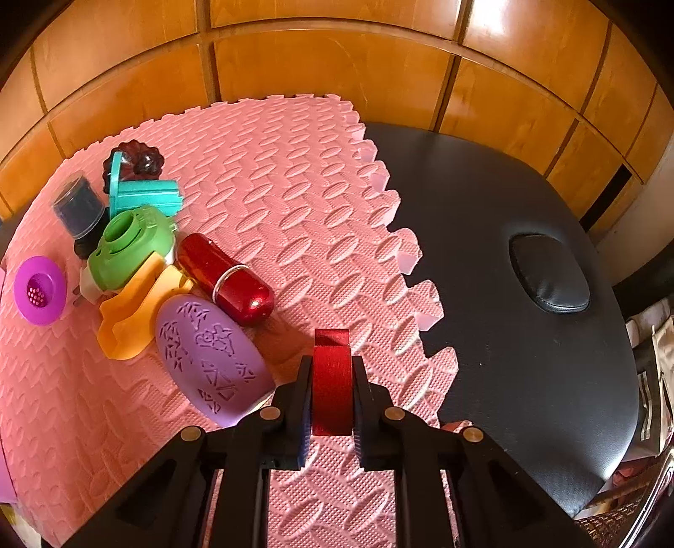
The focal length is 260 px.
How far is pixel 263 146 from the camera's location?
228mm

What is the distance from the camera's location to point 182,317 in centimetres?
10.7

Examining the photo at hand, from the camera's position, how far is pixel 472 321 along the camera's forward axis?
16.8 centimetres

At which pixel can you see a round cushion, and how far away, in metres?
[547, 274], 0.216 metres

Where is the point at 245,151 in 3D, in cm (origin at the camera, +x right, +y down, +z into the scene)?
(-8.6, -14.4, 22.3)

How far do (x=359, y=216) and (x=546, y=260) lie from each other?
238mm

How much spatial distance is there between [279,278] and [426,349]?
0.099 m

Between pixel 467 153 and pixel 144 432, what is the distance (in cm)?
46.3

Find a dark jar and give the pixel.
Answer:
[80, 208]

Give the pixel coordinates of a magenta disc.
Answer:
(39, 290)

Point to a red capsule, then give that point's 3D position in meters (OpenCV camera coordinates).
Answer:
[227, 278], at (-0.051, -0.008, 0.122)

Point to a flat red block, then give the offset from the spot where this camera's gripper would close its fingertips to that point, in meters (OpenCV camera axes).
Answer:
(331, 371), offset (-0.001, -0.004, -0.025)

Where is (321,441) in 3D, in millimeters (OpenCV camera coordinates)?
(-5, 71, 111)

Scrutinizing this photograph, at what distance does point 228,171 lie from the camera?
0.204 metres

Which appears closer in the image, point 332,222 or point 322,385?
point 322,385

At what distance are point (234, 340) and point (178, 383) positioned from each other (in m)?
0.035

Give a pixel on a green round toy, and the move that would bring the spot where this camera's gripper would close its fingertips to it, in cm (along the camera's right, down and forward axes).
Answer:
(130, 249), offset (-11.7, -6.2, -1.4)

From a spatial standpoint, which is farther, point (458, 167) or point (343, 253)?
point (458, 167)

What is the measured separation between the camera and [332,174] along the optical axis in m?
0.210

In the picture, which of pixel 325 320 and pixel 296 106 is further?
pixel 296 106

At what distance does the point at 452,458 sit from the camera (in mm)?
64

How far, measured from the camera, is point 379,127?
302 mm

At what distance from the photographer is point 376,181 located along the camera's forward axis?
21.2 centimetres
